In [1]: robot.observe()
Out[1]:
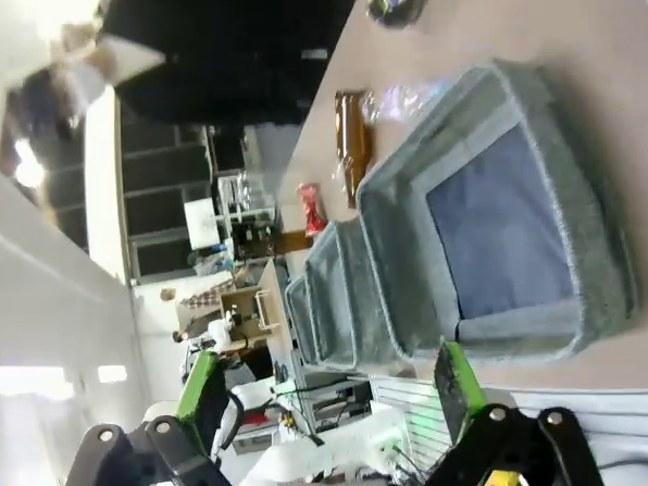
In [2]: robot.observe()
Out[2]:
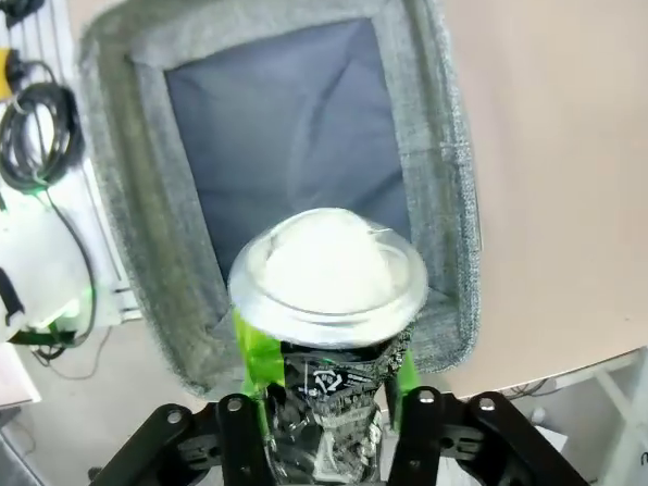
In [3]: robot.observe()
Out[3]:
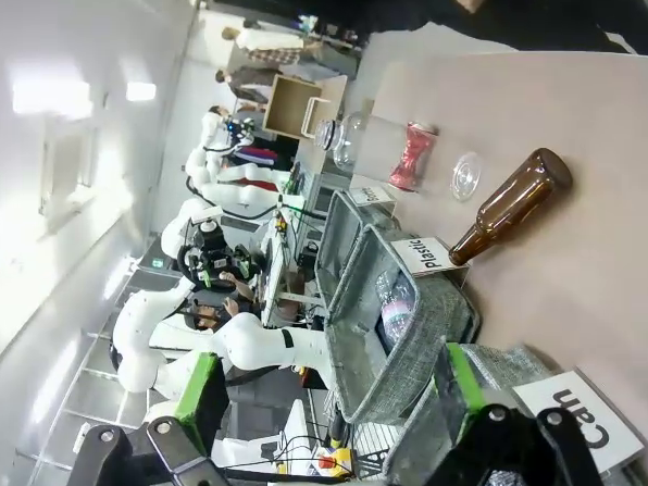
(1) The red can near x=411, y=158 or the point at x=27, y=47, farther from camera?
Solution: the point at x=27, y=47
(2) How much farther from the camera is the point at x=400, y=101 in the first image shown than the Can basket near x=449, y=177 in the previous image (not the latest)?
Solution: 0.28 m
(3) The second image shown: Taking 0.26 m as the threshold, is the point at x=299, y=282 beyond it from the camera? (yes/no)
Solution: no
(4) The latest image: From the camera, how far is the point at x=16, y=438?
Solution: 2.03 m
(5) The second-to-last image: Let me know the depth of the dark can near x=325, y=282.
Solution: 0.11 m
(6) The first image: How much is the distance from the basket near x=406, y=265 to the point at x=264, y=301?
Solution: 2.32 m
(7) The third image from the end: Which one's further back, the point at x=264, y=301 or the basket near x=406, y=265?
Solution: the point at x=264, y=301
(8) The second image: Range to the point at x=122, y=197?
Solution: 0.24 m
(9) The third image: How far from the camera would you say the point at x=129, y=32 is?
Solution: 3.30 m
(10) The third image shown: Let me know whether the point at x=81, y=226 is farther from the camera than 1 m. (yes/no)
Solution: yes
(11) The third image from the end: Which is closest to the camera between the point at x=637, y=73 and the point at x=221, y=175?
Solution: the point at x=637, y=73
